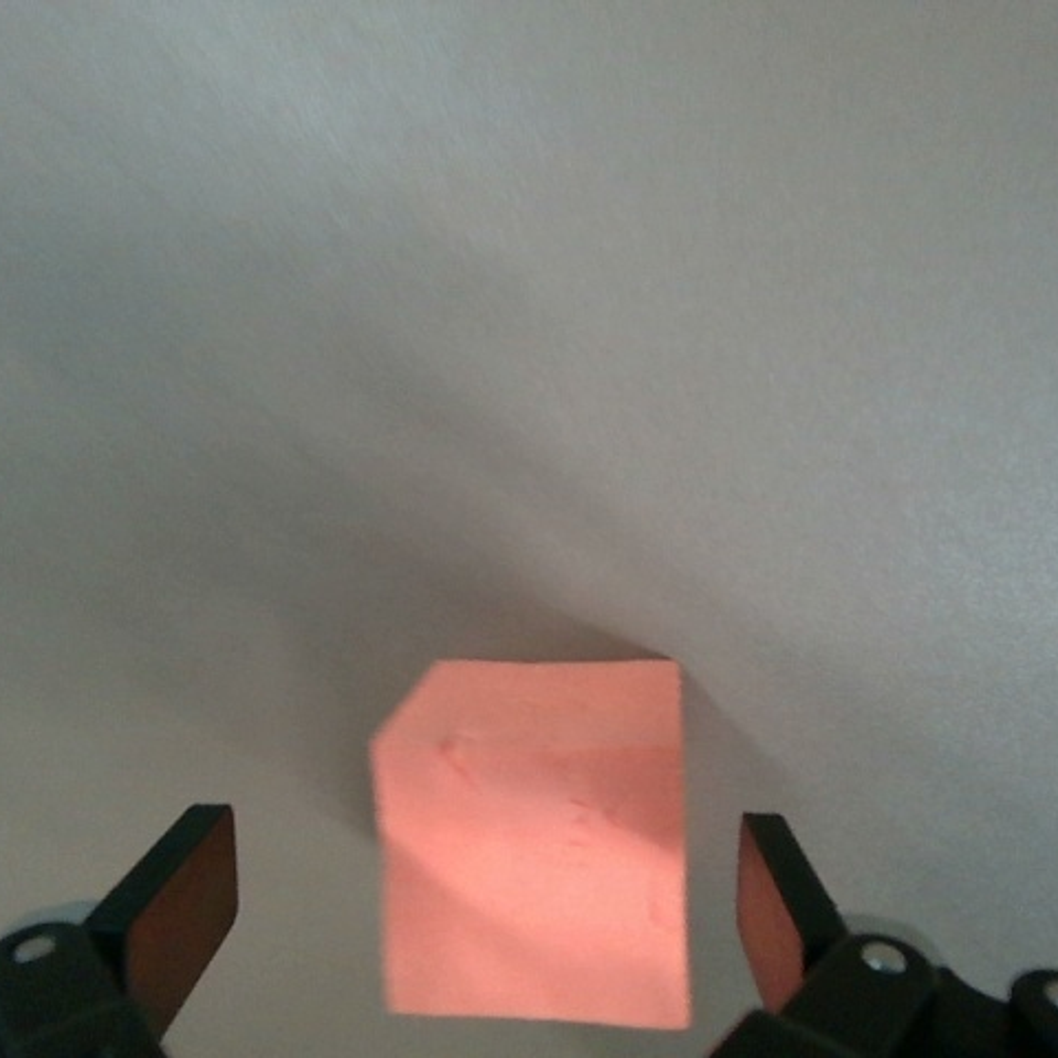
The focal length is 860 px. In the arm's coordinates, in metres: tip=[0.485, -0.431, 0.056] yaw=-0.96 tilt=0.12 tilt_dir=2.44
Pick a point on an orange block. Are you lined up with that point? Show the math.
Orange block: at (527, 781)
Where the gripper would land: (493, 849)
Gap right in the image ≈ 0.007 m
Gap up in the image ≈ 0.013 m
Image right, in the arm's axes = (cos(yaw), sin(yaw)) = (cos(-0.96), sin(-0.96)) = (0.574, -0.819)
Image up, in the arm's axes = (-sin(yaw), cos(yaw)) = (0.819, 0.574)
Move = gap right × image right + gap up × image up = 0.007 × (0.574, -0.819) + 0.013 × (0.819, 0.574) = (0.015, 0.002) m
New position = tip + move = (0.485, -0.431) + (0.015, 0.002) = (0.500, -0.429) m
Length of the move = √(0.015² + 0.002²) = 0.015 m
Lined up (within 0.02 m)? 0.015 < 0.02, so yes
